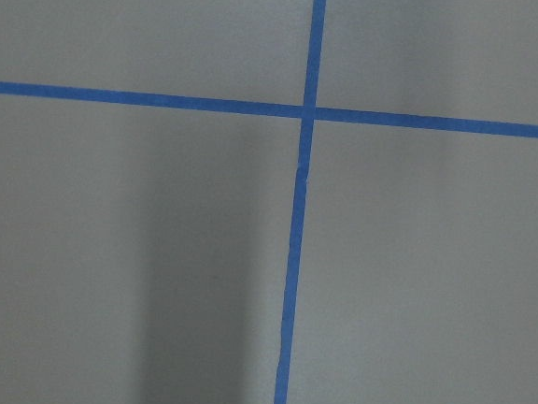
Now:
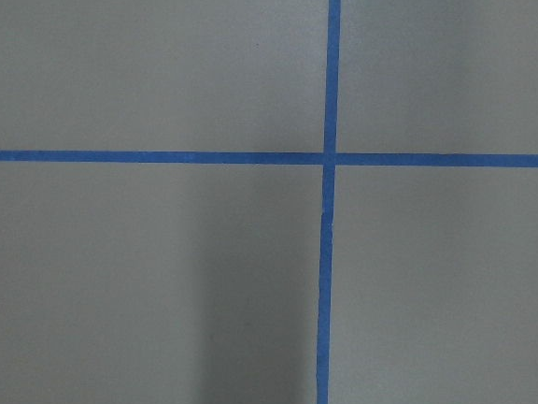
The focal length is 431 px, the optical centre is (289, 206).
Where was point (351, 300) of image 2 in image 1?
[321, 257]
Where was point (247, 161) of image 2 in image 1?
[222, 108]
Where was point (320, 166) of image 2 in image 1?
[299, 120]
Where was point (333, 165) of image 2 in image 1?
[312, 120]
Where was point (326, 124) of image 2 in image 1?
[307, 77]
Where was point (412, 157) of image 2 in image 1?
[392, 117]
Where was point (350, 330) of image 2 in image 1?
[318, 287]
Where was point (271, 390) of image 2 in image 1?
[235, 343]
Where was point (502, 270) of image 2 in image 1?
[469, 235]
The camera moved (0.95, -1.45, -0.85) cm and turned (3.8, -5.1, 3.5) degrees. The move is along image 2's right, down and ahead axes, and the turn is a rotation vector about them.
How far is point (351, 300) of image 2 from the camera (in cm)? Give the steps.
Same point in image 1: (321, 257)
Lens distortion: small
Without the rotation = (321, 257) rotated by (-3.8, 5.1, -3.5) degrees = (364, 284)
Parallax in y = 284 - 300 = -16 px
Pixels from centre = 284 - 206 = 78 px
Depth = (focal length * move down - pixels from centre * move ahead) / parallax = (431 * (-1.45) - 78 * (-0.85)) / (-16) = (-624.95 - (-66.3)) / (-16) = -558.65 / (-16) = 34.9 cm
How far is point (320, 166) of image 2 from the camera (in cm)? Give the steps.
Same point in image 1: (299, 120)
Lens distortion: small
Without the rotation = (299, 120) rotated by (-3.8, 5.1, -3.5) degrees = (333, 147)
Parallax in y = 147 - 166 = -19 px
Pixels from centre = 147 - 206 = -59 px
Depth = (focal length * move down - pixels from centre * move ahead) / parallax = (431 * (-1.45) - (-59) * (-0.85)) / (-19) = (-624.95 - 50.15) / (-19) = -675.1 / (-19) = 35.5 cm
